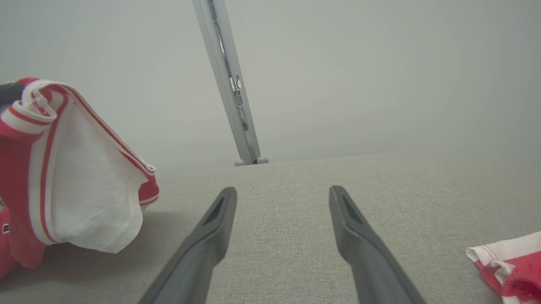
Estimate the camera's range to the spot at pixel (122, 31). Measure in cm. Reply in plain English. The camera sees the spot at pixel (122, 31) at a depth of 65.6 centimetres.
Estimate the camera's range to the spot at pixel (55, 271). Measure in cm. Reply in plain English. The camera sees the spot at pixel (55, 271) at a depth of 28.7 centimetres.
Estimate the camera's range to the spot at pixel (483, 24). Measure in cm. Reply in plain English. The camera sees the spot at pixel (483, 24) at a depth of 50.5 centimetres.
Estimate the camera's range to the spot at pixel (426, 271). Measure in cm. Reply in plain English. The camera sees the spot at pixel (426, 271) at a depth of 20.1 centimetres.
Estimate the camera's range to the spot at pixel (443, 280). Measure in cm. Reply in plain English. The camera sees the spot at pixel (443, 280) at a depth of 19.0 centimetres.
